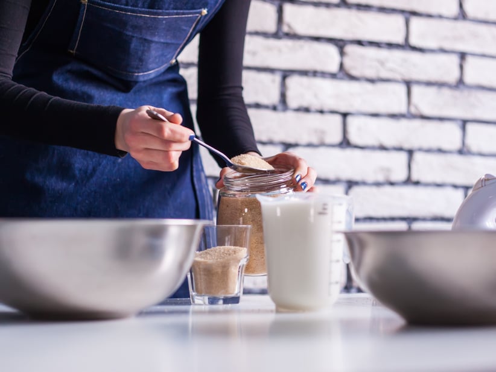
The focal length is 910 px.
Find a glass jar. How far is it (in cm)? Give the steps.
Pixel: (250, 207)
Endpoints: (245, 273), (257, 174)
Size in pixels = sqrt((257 - 245)^2 + (273 - 174)^2) = 100 px
Real size: about 12.9 cm
Distance = focal length * real size / size in pixels = 910 * 12.9 / 100 = 117.4 cm
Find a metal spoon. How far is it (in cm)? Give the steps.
Pixel: (210, 148)
Endpoints: (146, 111), (267, 171)
Size in pixels = sqrt((267 - 146)^2 + (171 - 111)^2) = 135 px
Real size: about 17.8 cm
Distance = focal length * real size / size in pixels = 910 * 17.8 / 135 = 120.0 cm
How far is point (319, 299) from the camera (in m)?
0.963
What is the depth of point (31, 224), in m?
0.826
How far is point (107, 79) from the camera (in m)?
1.427
